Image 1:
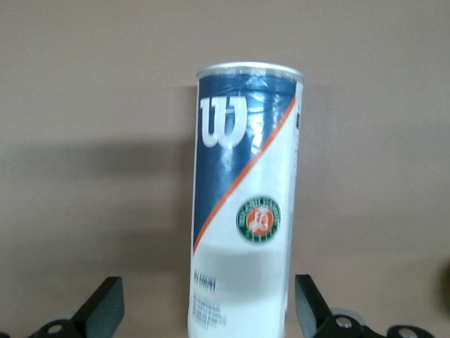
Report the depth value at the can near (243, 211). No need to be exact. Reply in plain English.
Around 18 centimetres.
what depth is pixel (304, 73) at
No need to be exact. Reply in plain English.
Pixel (304, 73) sits about 25 centimetres away.
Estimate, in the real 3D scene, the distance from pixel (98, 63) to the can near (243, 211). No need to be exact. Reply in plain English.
approx 17 centimetres
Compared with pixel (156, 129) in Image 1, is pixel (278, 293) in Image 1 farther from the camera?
no
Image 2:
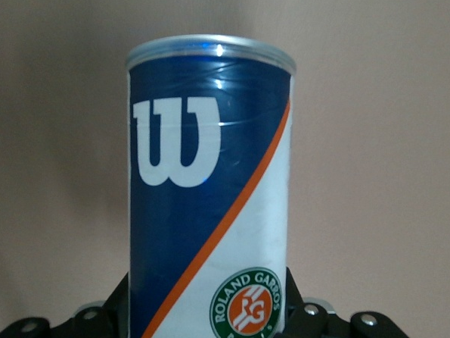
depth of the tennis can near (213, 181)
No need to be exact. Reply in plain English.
Estimated at 10 centimetres.
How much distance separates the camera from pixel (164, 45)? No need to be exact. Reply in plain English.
It's 10 centimetres away.
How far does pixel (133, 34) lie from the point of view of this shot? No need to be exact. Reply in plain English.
20 centimetres from the camera.
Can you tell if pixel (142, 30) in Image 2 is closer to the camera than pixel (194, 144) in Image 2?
no
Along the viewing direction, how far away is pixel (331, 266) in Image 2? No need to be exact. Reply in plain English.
Roughly 21 centimetres from the viewpoint.
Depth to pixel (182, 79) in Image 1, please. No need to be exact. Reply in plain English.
About 24 centimetres from the camera.
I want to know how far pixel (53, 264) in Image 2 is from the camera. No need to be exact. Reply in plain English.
Roughly 19 centimetres from the viewpoint.
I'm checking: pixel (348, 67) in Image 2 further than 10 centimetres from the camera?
yes
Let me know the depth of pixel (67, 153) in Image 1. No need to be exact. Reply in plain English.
Estimated at 24 centimetres.
